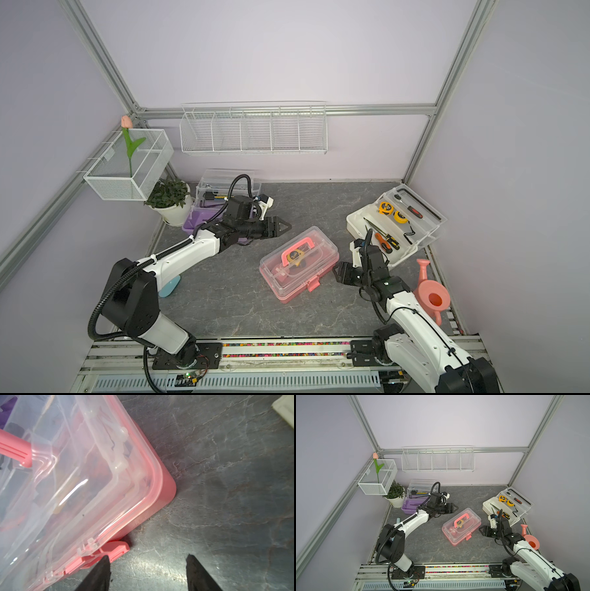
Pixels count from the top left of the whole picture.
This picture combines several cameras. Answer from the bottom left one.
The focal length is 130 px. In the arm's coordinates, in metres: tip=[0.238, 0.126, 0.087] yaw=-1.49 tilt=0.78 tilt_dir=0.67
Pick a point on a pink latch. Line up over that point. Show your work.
Pink latch: pixel (116, 550)
Where the gripper would land: (177, 543)
Gap right in the picture ≈ -0.073 m
Gap up in the picture ≈ -0.011 m
Picture right, in the arm's axes = (cos(yaw), sin(yaw)) = (cos(-1.49), sin(-1.49)) = (0.081, -0.997)
Picture up, in the arm's axes = (-sin(yaw), cos(yaw)) = (0.997, 0.081)
Move = gap right · picture right + gap up · picture up = -0.073 · (0.081, -0.997) + (-0.011) · (0.997, 0.081) = (-0.017, 0.072) m
New position = tip + move = (0.238, 0.126) + (-0.017, 0.072) = (0.221, 0.198) m
Length of the move = √((-0.017)² + 0.072²) = 0.074 m
Lined up before the move (within 0.02 m)? 0.074 ≥ 0.02, so no
